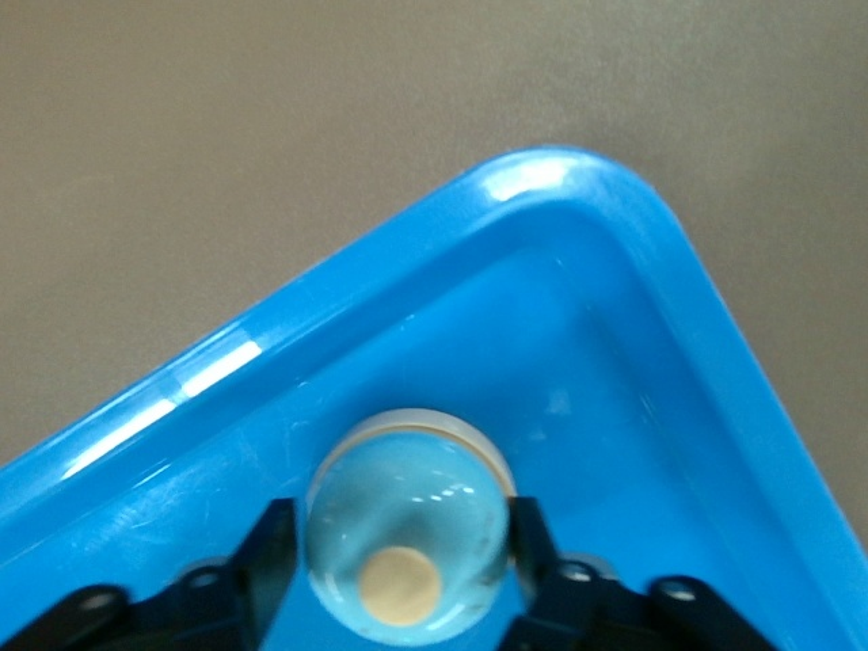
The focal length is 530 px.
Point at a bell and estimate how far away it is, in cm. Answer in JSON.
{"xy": [407, 544], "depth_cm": 12.8}
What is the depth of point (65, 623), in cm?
9.7
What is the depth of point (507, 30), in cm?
15.5
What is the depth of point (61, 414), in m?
0.17
